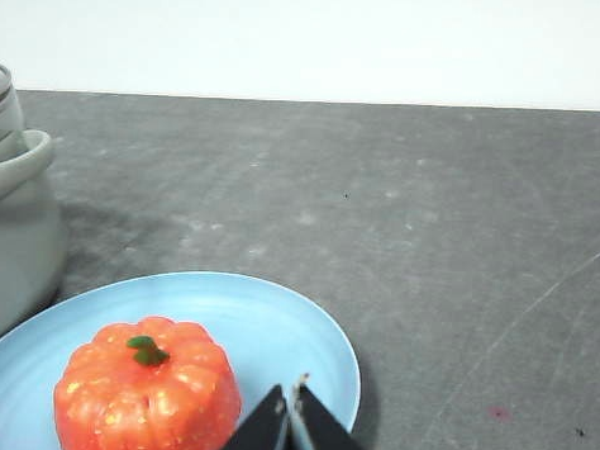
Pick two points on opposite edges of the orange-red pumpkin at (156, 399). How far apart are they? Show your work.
Physical size ≈ 7.6 cm
Edges: (57, 433), (233, 374)
Size in the image = √((233 − 57)² + (433 − 374)²) = 186 px
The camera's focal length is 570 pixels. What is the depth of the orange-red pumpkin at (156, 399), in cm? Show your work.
Distance from the camera = focal length × physical size / size in the image = 570 × 7.6 / 186 = 23.3 cm
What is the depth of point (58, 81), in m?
0.856
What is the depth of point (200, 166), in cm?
58.2
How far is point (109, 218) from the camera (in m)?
0.491
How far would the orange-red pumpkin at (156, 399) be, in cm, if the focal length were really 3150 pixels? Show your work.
Distance from the camera = focal length × physical size / size in the image = 3150 × 7.6 / 186 = 128.7 cm
